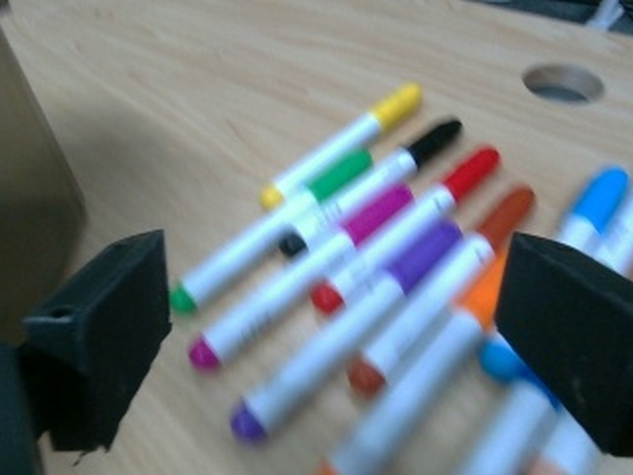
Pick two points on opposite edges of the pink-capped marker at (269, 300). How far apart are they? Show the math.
Physical size ≈ 13.3 cm
Edges: (194, 363), (406, 188)
Apparent size = √((406 − 194)² + (363 − 188)²) = 275 px
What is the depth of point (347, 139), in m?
0.251
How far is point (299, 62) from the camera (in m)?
0.336
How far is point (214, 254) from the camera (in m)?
0.224
